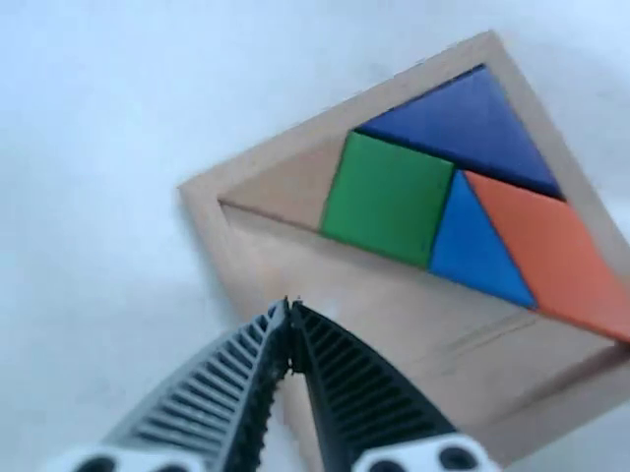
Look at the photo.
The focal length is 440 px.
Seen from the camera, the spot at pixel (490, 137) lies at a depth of fifteen centimetres.
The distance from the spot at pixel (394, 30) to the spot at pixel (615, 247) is eleven centimetres.
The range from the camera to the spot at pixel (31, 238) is sixteen centimetres.
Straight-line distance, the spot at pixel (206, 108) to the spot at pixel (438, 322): eleven centimetres.
